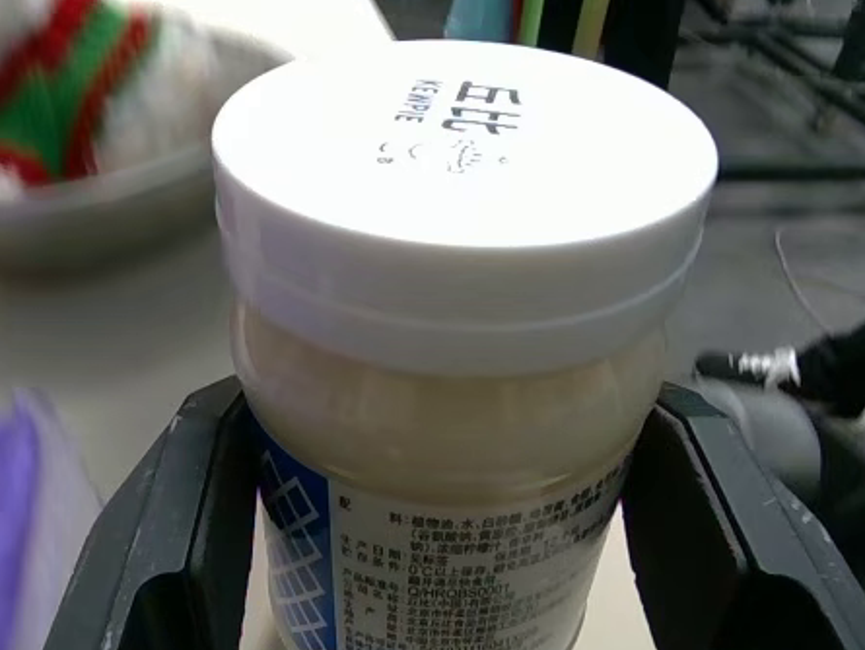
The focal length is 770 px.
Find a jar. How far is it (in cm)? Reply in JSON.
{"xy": [459, 220], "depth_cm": 6.5}
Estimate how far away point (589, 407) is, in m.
0.074
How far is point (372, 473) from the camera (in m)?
0.076
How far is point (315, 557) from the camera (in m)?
0.090
